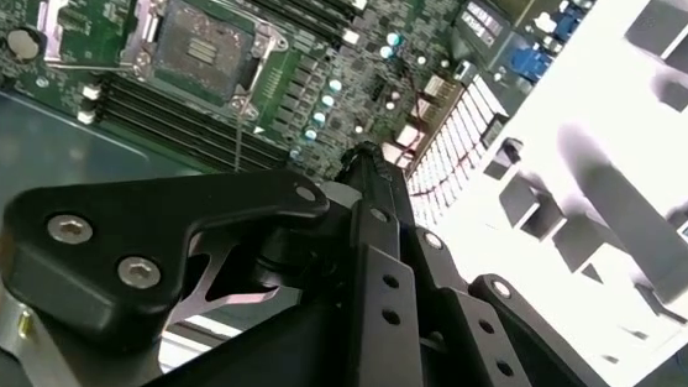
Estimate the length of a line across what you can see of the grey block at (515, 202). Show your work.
Physical size ≈ 2.8 cm
Endpoints: (505, 214), (530, 188)
Size in the image = √((530 - 505)² + (214 - 188)²) = 36 px
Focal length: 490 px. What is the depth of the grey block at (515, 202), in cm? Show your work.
Distance from the camera = focal length × physical size / size in the image = 490 × 2.8 / 36 = 38.1 cm
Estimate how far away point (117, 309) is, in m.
0.07
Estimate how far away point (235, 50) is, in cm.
33.3
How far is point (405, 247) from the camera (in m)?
0.13
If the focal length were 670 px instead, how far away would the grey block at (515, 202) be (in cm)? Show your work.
Distance from the camera = focal length × physical size / size in the image = 670 × 2.8 / 36 = 52.1 cm
